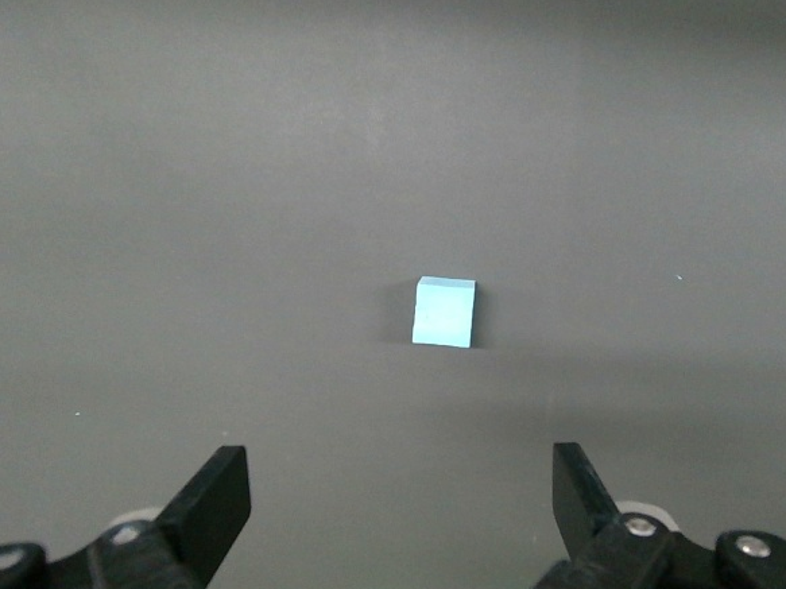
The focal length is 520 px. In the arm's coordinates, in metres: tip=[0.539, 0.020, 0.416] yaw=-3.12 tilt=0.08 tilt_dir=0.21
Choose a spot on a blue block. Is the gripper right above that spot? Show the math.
Blue block: pixel (442, 313)
Spot straight below the gripper: (454, 306)
Offset right in the image ≈ -0.011 m
Offset up in the image ≈ -0.007 m
Image right, in the arm's axes = (cos(yaw), sin(yaw)) = (cos(-3.12), sin(-3.12)) = (-1.000, -0.022)
Image up, in the arm's axes = (-sin(yaw), cos(yaw)) = (0.022, -1.000)
Move = offset right · image right + offset up · image up = -0.011 · (-1.000, -0.022) + (-0.007) · (0.022, -1.000) = (0.011, 0.007) m
Target = tip + move = (0.539, 0.020) + (0.011, 0.007) = (0.550, 0.027) m
Length of the move = √(0.011² + 0.007²) = 0.013 m
Lined up (within 0.02 m)? 0.013 < 0.02, so yes
